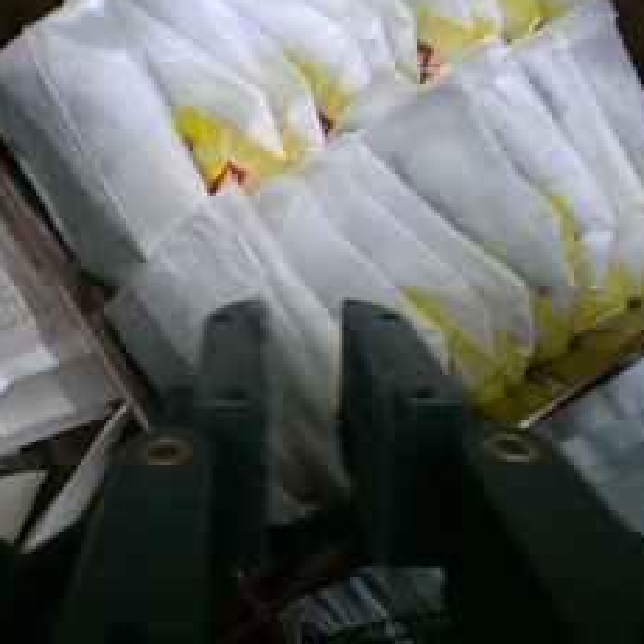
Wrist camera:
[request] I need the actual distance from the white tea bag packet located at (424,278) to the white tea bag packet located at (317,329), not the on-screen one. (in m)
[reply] 0.023 m
